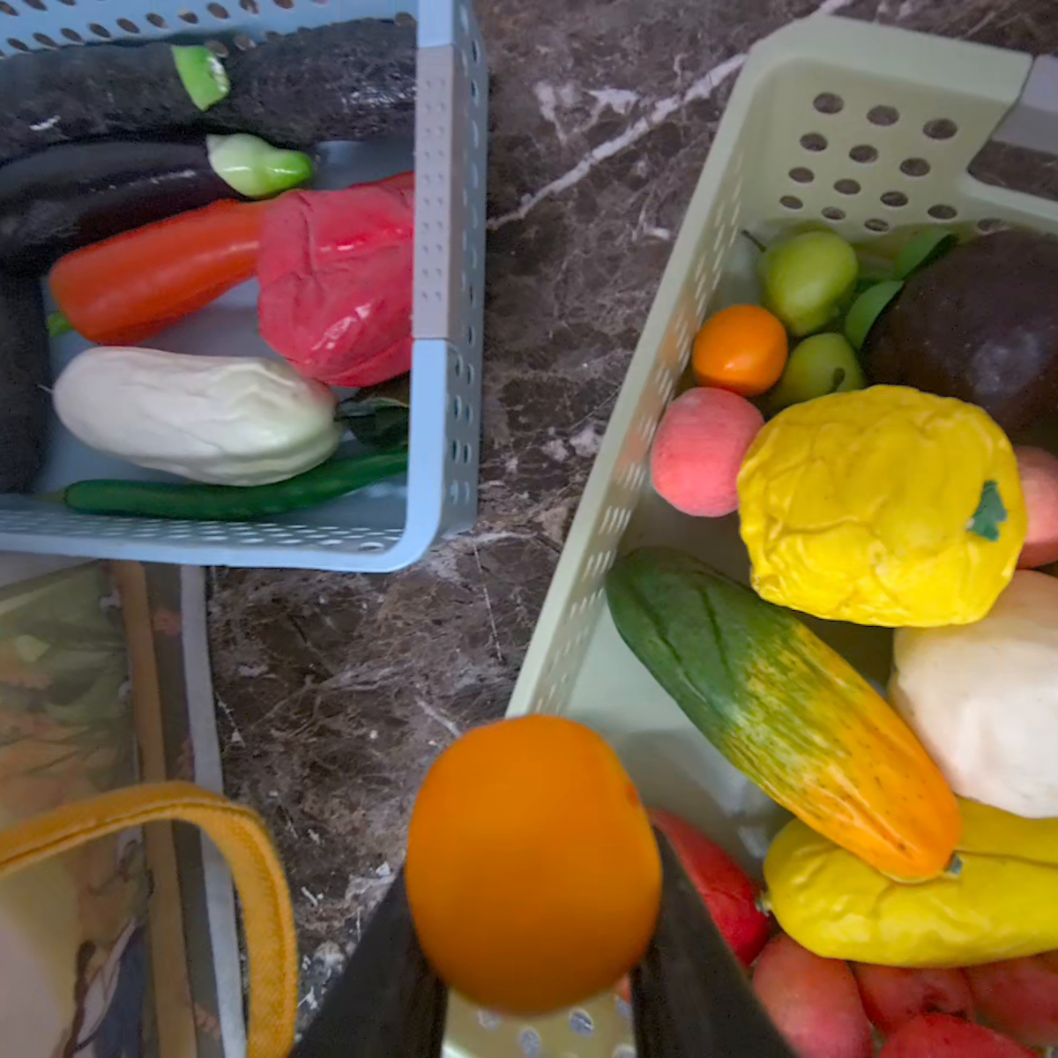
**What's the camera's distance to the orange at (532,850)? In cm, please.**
Measured from the camera, the orange at (532,850) is 6.7cm away.

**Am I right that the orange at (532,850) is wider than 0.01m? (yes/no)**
yes

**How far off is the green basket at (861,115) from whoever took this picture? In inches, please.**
The range from the camera to the green basket at (861,115) is 6.2in.

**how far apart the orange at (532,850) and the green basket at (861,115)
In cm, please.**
Between the orange at (532,850) and the green basket at (861,115), the distance is 18.5cm.

